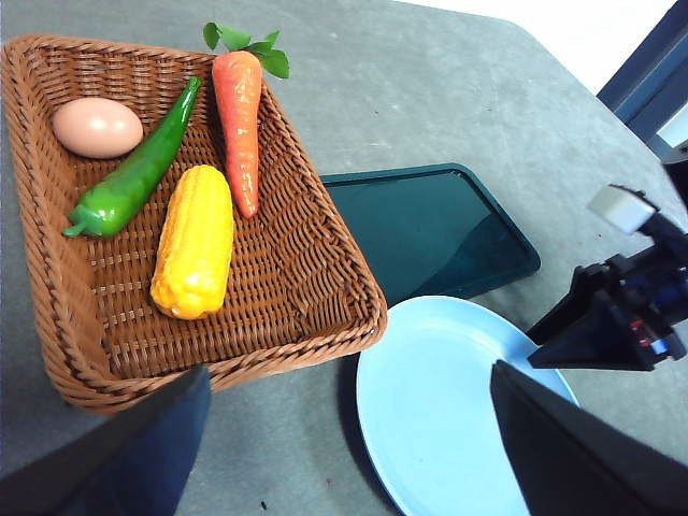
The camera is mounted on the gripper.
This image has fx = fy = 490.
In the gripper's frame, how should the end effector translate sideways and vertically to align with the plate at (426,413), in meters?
right: 0.054 / down: 0.164
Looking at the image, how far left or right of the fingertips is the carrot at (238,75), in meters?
left: 0.093
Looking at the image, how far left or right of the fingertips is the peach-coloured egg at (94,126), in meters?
left: 0.185
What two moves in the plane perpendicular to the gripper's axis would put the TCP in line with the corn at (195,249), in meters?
left: 0.098 / down: 0.029
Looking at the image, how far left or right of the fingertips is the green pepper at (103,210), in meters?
left: 0.158
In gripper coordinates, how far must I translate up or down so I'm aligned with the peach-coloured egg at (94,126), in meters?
up: 0.037
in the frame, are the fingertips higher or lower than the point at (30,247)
lower
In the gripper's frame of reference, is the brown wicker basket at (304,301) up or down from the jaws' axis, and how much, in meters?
down: 0.084
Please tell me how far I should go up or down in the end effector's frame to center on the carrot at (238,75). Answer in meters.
up: 0.071
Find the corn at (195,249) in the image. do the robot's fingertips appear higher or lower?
lower
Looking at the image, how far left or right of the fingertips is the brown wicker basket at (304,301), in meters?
left: 0.036
